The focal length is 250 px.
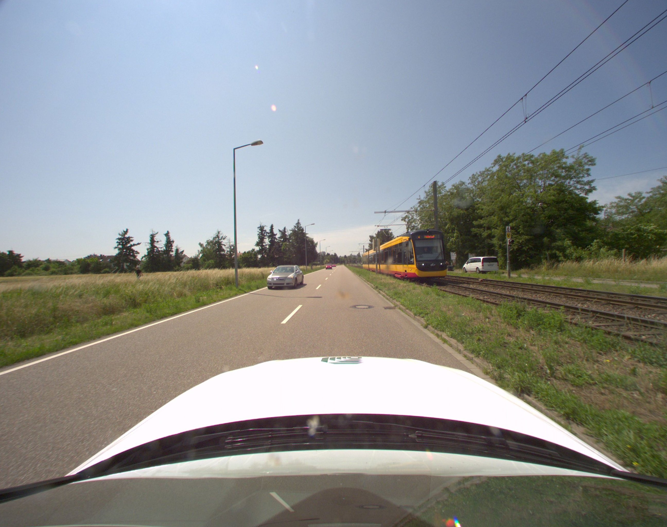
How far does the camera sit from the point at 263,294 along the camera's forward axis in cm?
1328

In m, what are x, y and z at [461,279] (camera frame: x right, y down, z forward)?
(9.66, 1.34, 19.58)

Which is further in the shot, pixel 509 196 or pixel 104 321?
pixel 509 196

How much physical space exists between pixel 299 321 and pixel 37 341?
17.7ft

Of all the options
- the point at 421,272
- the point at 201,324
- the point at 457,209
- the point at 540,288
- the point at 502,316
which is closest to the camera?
the point at 502,316

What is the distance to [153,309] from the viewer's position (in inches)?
305

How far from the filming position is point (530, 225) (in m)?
25.1

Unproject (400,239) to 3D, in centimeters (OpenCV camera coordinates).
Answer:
(456, -163, 1829)

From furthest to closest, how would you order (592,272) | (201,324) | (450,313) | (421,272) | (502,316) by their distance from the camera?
(592,272)
(421,272)
(201,324)
(450,313)
(502,316)

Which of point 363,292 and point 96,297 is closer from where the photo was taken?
point 96,297

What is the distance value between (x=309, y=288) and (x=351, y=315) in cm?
868

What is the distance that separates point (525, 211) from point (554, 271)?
6769mm

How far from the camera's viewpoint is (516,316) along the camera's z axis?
4.90 meters

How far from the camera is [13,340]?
16.5 feet

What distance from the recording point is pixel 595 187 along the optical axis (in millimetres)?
22198

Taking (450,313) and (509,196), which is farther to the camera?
(509,196)

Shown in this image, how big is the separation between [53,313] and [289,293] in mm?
8307

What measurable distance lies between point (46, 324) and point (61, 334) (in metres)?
0.57

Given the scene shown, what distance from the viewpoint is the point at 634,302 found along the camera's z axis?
282 inches

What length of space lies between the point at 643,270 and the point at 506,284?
907 cm

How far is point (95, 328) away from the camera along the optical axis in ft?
19.1

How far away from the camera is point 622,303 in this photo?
7.45 meters

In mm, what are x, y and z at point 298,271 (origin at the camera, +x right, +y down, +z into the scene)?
(-2806, 686, 17596)
